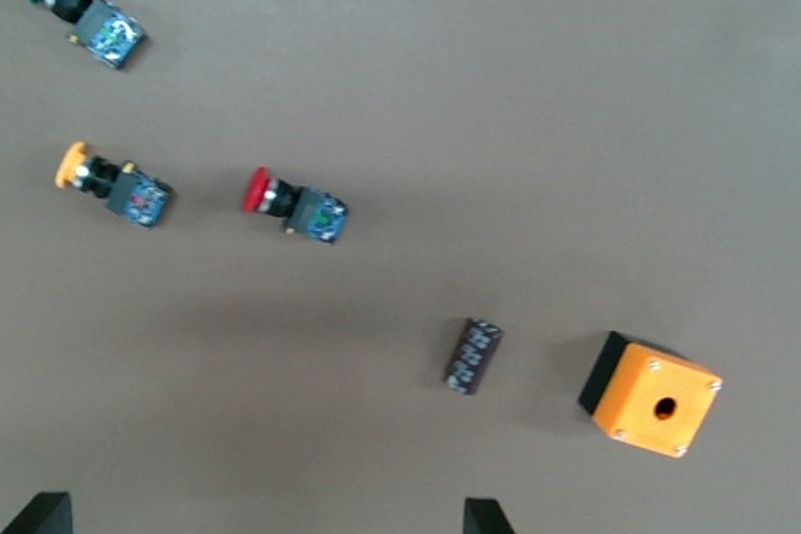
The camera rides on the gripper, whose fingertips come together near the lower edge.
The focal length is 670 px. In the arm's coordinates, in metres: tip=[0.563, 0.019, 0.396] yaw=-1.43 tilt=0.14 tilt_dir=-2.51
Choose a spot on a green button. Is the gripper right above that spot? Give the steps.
Green button: pixel (81, 11)
Where the gripper would land: (266, 229)
Error right in the image ≈ -0.128 m
Error up in the image ≈ 0.168 m
Image right, in the arm's axes = (cos(yaw), sin(yaw)) = (cos(-1.43), sin(-1.43)) = (0.140, -0.990)
Image up, in the arm's axes = (-sin(yaw), cos(yaw)) = (0.990, 0.140)
Move = error right × image right + error up × image up = -0.128 × (0.140, -0.990) + 0.168 × (0.990, 0.140) = (0.148, 0.150) m
Target = tip + move = (0.563, 0.019) + (0.148, 0.150) = (0.711, 0.169) m
Length of the move = √(0.148² + 0.150²) = 0.211 m
Lined up (within 0.02 m)? 0.211 ≥ 0.02, so no
